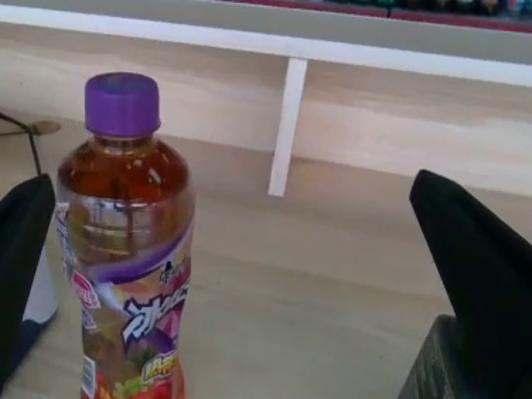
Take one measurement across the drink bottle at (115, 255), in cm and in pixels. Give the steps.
Real size ≈ 5.6 cm
Edges: (62, 255), (190, 255)
Size in pixels = 190 − 62 = 128 px
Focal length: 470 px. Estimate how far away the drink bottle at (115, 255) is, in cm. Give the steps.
Depth = focal length × real size / size in pixels = 470 × 5.6 / 128 = 20.6 cm
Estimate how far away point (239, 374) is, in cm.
34.0
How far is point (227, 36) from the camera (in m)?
0.46
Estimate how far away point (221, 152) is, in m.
0.62
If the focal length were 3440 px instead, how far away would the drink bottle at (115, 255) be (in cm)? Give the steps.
Depth = focal length × real size / size in pixels = 3440 × 5.6 / 128 = 150.5 cm
